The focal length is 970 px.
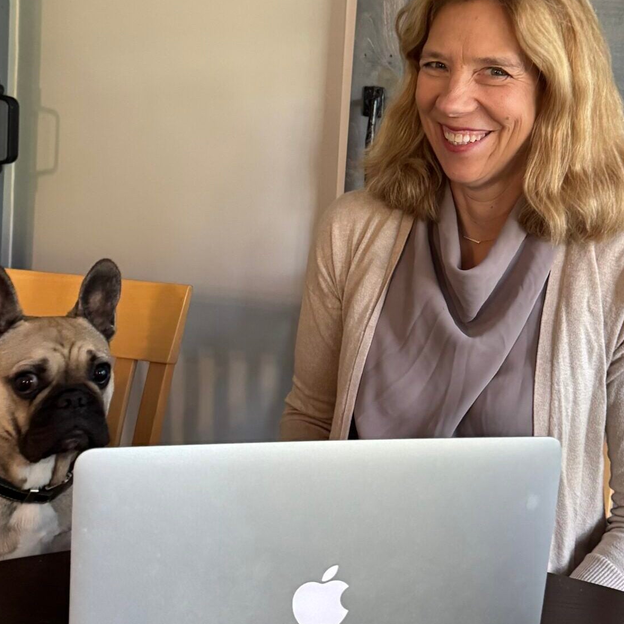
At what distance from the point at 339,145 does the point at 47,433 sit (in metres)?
1.07

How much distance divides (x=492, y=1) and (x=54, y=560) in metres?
1.01

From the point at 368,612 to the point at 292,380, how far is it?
1404 mm

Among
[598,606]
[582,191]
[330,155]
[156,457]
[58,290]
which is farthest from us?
[330,155]

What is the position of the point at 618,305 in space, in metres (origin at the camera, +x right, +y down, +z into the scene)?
(0.45, -0.01, 1.41)

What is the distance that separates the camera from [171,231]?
95.0 inches

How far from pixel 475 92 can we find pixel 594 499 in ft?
2.08

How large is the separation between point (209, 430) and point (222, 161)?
0.67 meters

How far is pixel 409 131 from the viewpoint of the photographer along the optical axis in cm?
167

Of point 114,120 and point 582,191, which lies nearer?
point 582,191

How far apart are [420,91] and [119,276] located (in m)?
0.58

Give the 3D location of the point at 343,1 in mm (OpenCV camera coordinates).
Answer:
(72, -721, 2208)

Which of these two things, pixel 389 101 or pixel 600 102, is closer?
pixel 600 102

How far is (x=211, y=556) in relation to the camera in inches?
28.2

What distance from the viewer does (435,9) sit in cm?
156

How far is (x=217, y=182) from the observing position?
2.36m

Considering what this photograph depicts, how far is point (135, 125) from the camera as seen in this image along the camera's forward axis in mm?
2401

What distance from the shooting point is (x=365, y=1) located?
211 centimetres

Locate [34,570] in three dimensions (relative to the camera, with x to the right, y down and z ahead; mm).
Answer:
(-307, 285, 1094)

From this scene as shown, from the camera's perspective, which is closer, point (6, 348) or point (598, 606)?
point (598, 606)

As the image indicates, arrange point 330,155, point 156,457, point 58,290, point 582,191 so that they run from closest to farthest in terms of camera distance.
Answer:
1. point 156,457
2. point 582,191
3. point 58,290
4. point 330,155

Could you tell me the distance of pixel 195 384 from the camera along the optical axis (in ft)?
8.01

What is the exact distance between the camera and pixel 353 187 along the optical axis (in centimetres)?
222
